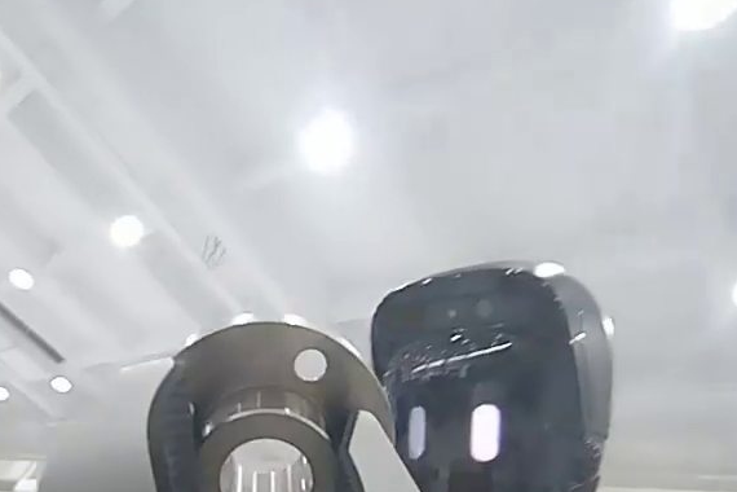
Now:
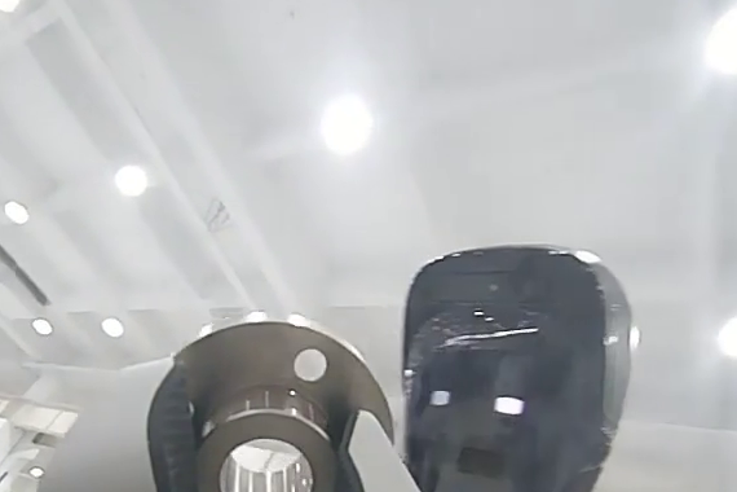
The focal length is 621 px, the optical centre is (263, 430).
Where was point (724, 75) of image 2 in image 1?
[693, 33]
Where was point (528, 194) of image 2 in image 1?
[517, 183]
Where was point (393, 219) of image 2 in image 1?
[387, 228]
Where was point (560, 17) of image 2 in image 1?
[520, 5]
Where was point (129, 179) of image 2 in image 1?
[125, 230]
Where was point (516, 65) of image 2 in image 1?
[484, 59]
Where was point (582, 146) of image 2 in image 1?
[563, 127]
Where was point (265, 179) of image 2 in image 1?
[255, 209]
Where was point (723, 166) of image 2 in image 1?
[710, 123]
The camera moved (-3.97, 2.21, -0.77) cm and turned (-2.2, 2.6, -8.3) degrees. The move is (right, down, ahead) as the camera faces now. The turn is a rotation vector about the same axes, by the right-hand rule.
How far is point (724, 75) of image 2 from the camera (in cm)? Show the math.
Match in image 1: (693, 33)
Lens distortion: too large to triangulate
Depth by eye ≈ 362.5 cm
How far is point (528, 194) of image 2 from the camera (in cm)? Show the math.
Match in image 1: (517, 183)
Lens distortion: small
With the camera's turn undone = (517, 183) rotated by (2.2, -2.6, 8.3) degrees = (523, 197)
Parallax in x = 523 - 528 = -5 px, too small to triangulate
Depth by eye ≈ 466.6 cm
